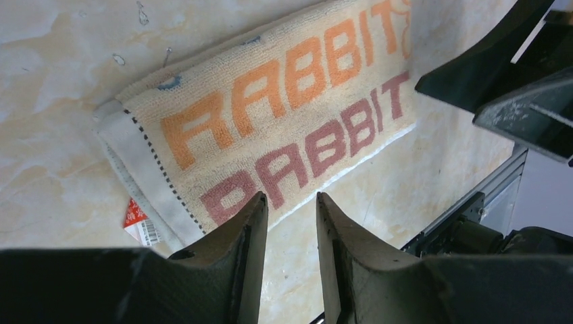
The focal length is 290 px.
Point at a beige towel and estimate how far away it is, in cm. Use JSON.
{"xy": [263, 116], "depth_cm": 18.7}
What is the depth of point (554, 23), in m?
0.23
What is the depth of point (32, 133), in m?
0.13
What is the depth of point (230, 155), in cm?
18.3
